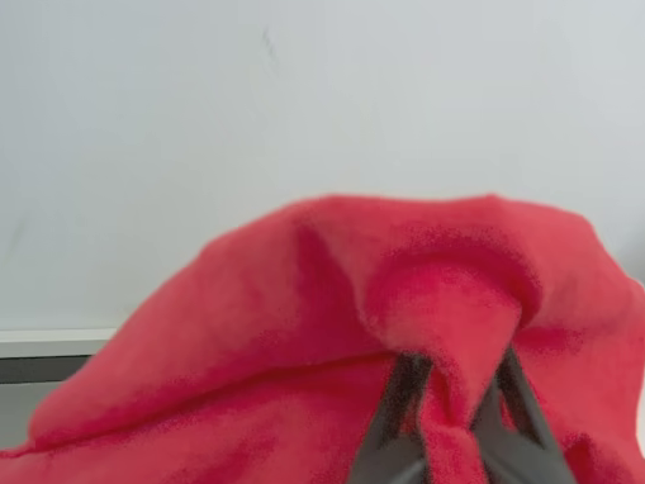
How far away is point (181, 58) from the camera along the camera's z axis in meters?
0.52

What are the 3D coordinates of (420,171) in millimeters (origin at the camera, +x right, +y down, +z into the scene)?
(95, -68, 597)

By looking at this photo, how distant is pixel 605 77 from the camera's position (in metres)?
0.55

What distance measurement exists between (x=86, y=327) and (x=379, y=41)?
1.326 ft

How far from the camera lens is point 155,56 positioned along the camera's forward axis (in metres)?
0.51

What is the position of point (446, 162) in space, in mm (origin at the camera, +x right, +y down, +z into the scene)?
(120, -77, 594)

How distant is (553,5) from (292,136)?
24.8 cm

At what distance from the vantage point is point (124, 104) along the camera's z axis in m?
0.54

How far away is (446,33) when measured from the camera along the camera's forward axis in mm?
520

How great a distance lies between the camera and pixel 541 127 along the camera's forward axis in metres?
0.58

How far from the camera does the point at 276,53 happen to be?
20.48 inches

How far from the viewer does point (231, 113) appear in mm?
547

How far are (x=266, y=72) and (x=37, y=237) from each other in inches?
10.02

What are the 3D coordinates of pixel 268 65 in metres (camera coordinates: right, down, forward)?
(-0.040, -0.140, 0.525)

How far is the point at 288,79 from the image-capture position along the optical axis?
53.4cm

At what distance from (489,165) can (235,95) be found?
243 millimetres
